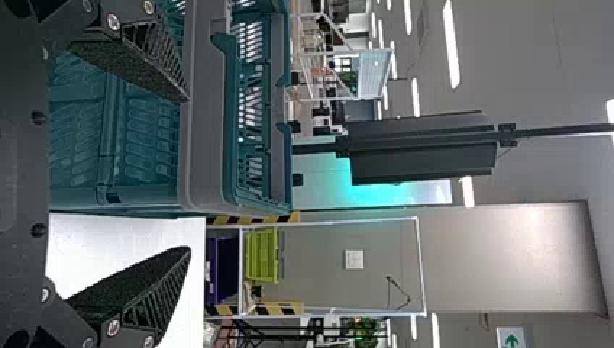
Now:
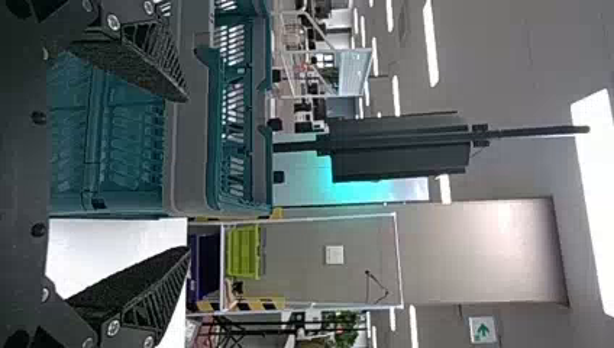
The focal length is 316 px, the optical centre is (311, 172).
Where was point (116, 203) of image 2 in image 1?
[131, 197]
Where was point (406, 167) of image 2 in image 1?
[428, 169]
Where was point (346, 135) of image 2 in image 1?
[367, 136]
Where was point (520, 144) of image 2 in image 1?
[549, 145]
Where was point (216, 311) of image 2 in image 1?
[235, 314]
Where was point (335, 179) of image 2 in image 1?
[355, 181]
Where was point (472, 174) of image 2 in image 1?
[498, 177]
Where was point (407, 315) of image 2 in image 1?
[429, 323]
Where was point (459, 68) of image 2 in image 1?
[482, 68]
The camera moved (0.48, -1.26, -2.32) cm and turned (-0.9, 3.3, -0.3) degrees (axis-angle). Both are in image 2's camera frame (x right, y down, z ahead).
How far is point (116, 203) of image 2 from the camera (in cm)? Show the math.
In image 1: (131, 197)
Lens distortion: small
Without the rotation = (131, 197) rotated by (0.9, -3.3, 0.3) degrees = (106, 192)
Parallax in y = 192 - 203 = -11 px
Pixels from centre = 192 - 172 = 20 px
Depth = (focal length × move down - pixels from centre × move ahead) / parallax = (316 × (-1.26) - 20 × (-2.32)) / (-11) = (-398.16 - (-46.4)) / (-11) = -351.76 / (-11) = 32.0 cm
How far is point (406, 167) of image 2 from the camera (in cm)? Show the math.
In image 1: (428, 169)
Lens distortion: small
Without the rotation = (428, 169) rotated by (0.9, -3.3, 0.3) degrees = (408, 165)
Parallax in x = 408 - 406 = 2 px, too small to triangulate
Estimated depth ≈ 164.9 cm
